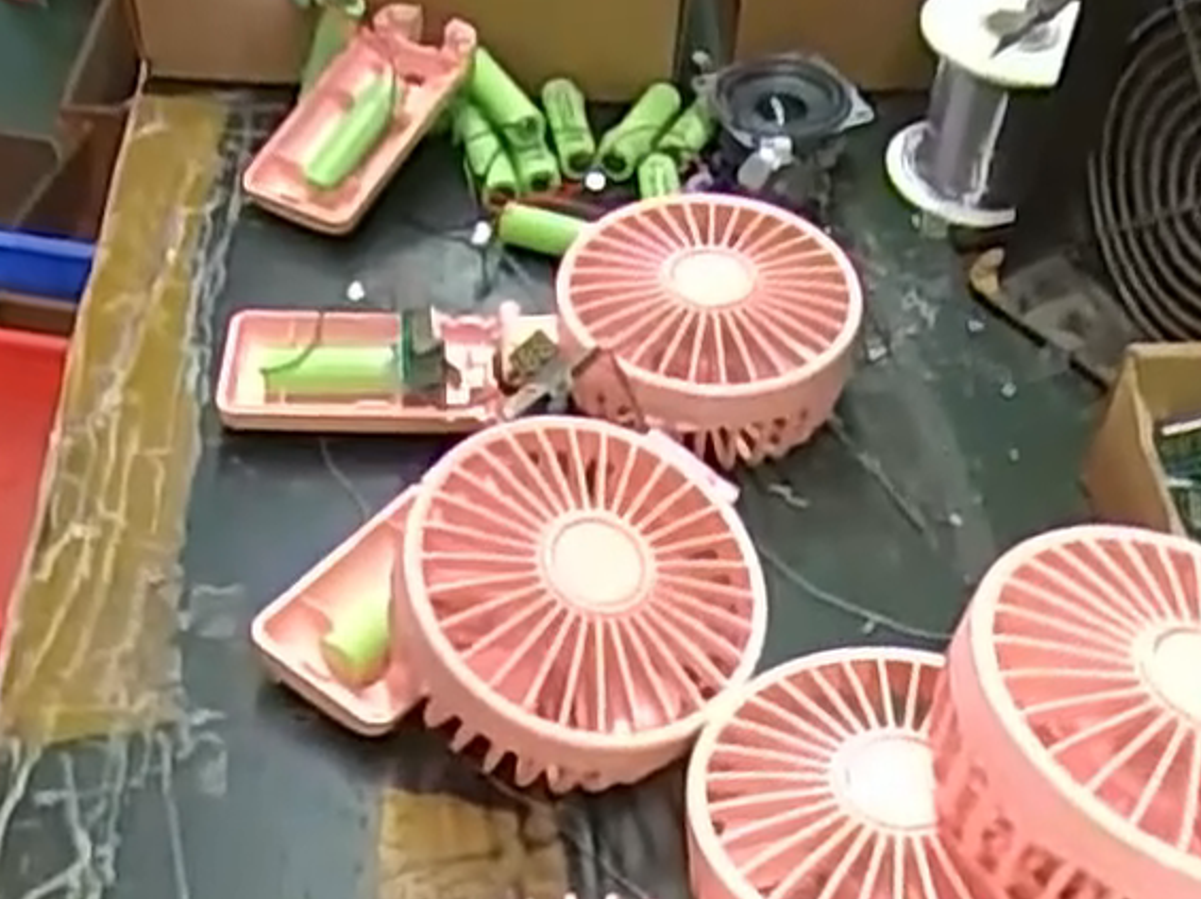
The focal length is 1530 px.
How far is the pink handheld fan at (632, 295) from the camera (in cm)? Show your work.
Opposite edges: (231, 319), (851, 372)
Actual size ≈ 18.5 cm
Size in the image = √((851 - 231)² + (372 - 319)²) = 622 px
Distance = focal length · actual size / size in the image = 1530 · 18.5 / 622 = 45.5 cm
